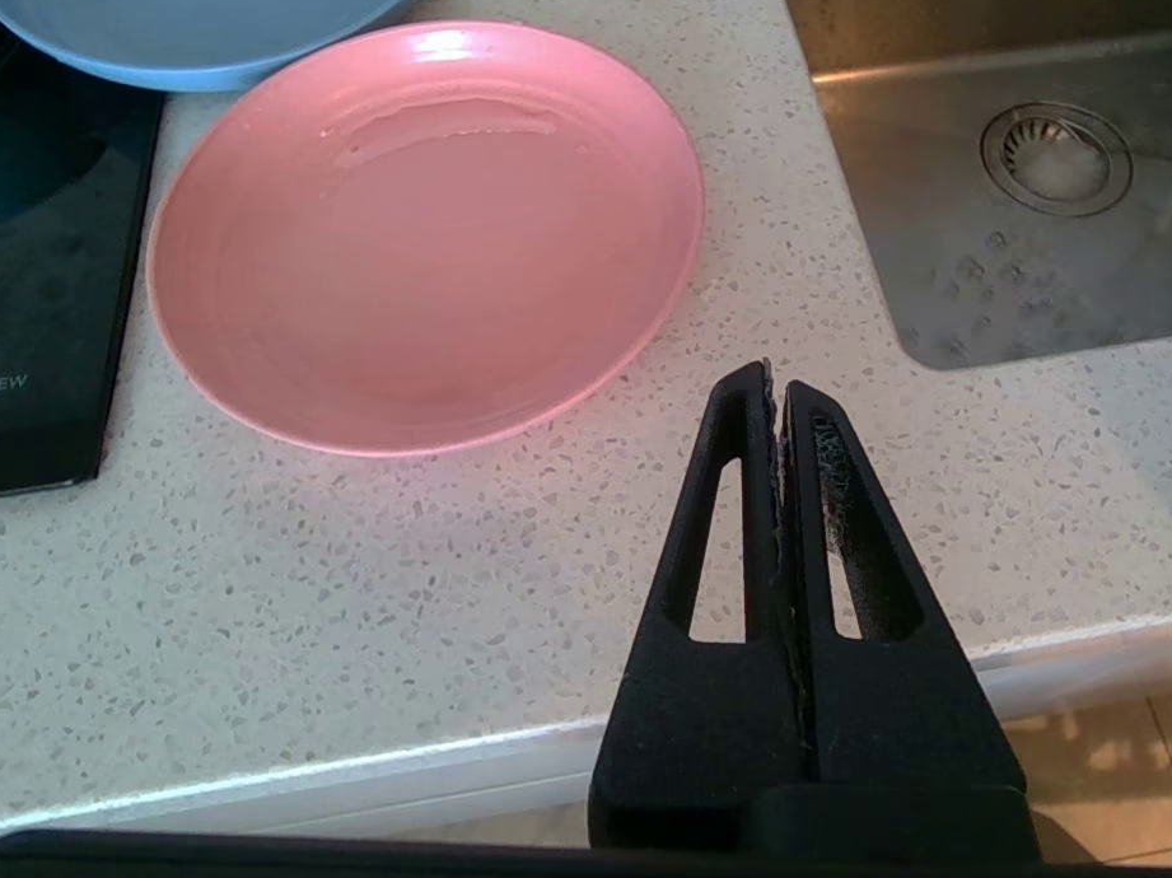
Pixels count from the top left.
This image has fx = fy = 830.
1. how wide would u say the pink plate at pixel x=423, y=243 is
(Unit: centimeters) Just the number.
20.3
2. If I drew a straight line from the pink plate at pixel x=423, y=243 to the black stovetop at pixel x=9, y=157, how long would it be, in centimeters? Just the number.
18.8
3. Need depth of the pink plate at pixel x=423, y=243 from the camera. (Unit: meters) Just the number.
0.338
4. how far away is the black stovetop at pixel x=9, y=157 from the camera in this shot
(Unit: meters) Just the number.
0.351
